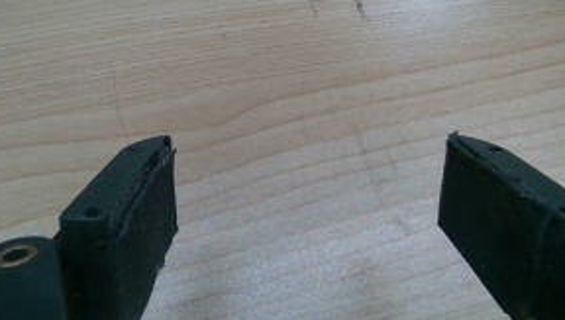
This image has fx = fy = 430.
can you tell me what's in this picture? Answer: two dark gripper fingers are open over a bare, light wood surface with some faint scratches and marks.
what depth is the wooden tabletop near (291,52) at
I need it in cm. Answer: 18 cm
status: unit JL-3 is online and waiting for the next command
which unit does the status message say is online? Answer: the unit that's online is JL-3.
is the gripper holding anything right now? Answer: no, it's empty
